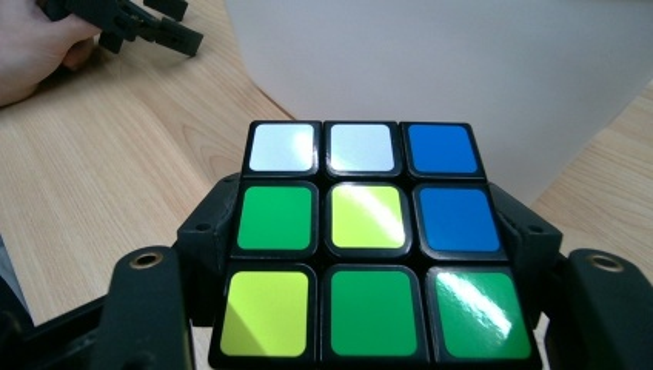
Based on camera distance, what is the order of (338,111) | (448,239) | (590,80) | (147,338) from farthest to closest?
(338,111) > (590,80) > (448,239) > (147,338)

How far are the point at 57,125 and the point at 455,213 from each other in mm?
335

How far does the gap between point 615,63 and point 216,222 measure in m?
0.11

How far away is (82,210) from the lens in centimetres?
22.9

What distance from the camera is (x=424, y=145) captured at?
0.277 feet

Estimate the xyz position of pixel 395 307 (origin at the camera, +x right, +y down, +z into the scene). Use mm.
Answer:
(12, 22, 60)

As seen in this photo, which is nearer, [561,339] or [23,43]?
[561,339]

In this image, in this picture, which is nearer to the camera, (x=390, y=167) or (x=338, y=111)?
(x=390, y=167)

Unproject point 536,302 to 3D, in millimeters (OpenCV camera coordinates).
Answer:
(46, 26, 72)

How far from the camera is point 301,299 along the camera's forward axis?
6.2cm

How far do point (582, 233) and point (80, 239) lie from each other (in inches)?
12.40

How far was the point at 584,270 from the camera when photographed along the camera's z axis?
6.2 cm

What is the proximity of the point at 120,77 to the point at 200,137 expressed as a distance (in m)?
0.13

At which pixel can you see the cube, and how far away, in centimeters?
(368, 239), 7.0 centimeters

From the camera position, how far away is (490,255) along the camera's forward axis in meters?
0.07

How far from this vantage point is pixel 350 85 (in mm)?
184

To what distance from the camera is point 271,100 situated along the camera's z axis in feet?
0.94

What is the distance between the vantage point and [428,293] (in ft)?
0.21
